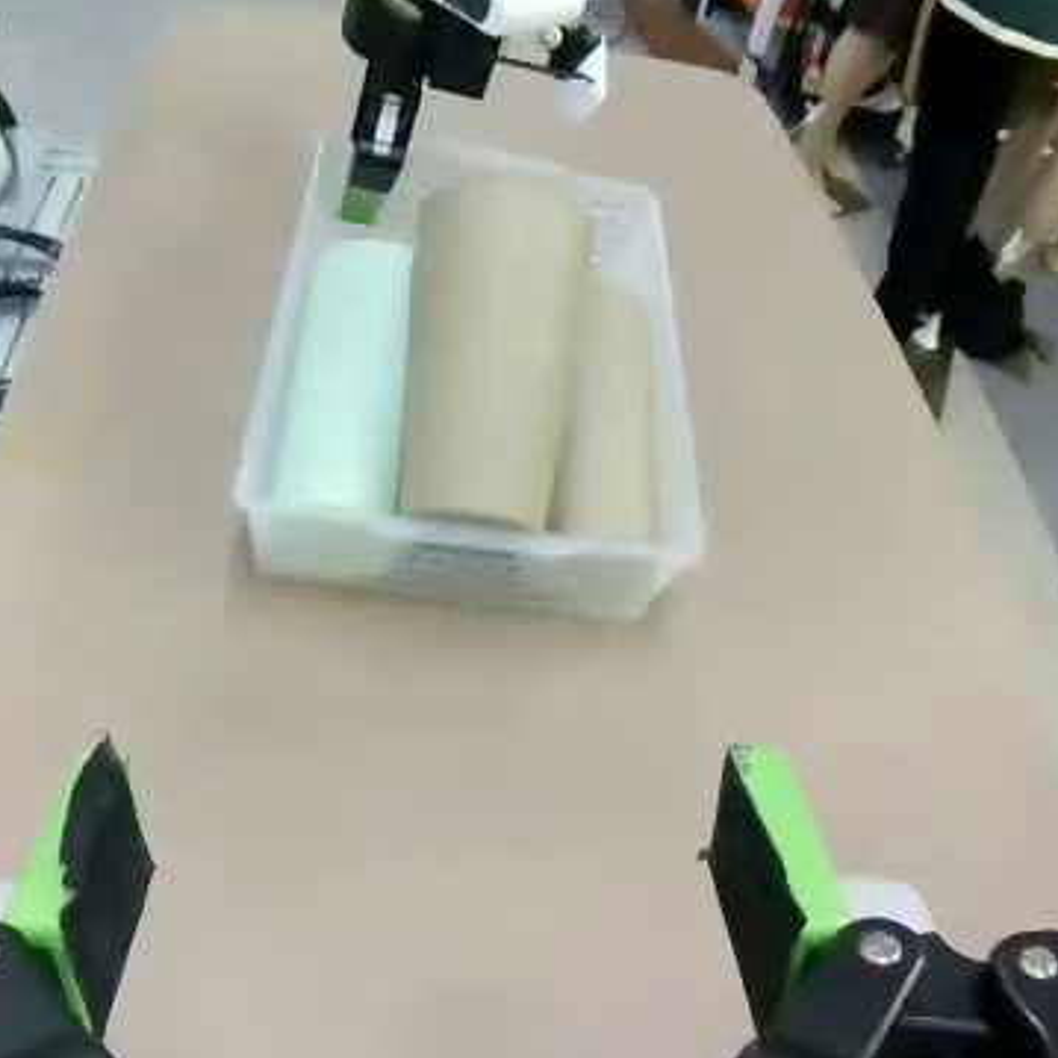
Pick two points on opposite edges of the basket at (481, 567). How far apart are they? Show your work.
Actual span ~ 21.3 cm
Opposite edges: (269, 345), (688, 412)
Span in pixels = sqrt((688 - 269)**2 + (412 - 345)**2) = 424 px
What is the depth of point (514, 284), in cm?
46.3
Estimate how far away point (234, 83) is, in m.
0.850
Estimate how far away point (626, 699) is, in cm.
49.4
